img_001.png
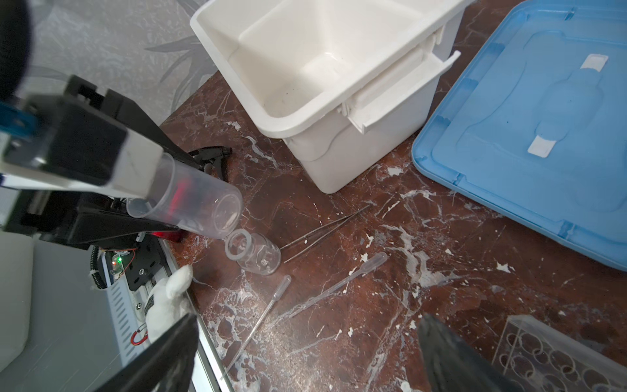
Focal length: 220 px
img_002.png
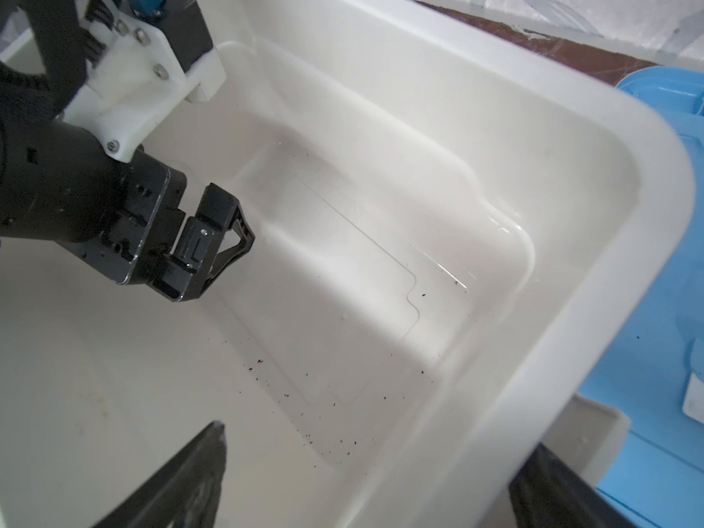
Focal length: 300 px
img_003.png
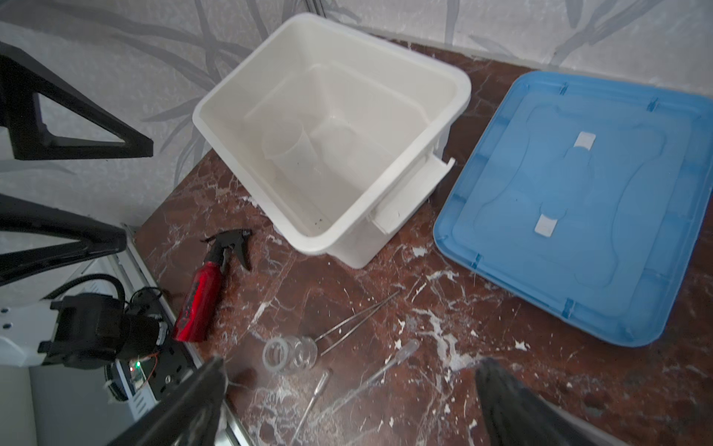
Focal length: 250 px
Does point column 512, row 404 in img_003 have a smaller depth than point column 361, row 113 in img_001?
Yep.
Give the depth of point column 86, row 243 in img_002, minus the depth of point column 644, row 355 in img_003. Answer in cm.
-9.2
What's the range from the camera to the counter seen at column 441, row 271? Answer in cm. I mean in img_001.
25.1
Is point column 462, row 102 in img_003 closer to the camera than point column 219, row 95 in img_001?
Yep.
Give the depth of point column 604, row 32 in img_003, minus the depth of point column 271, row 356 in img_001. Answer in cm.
10.8
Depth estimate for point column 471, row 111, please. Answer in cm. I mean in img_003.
44.0
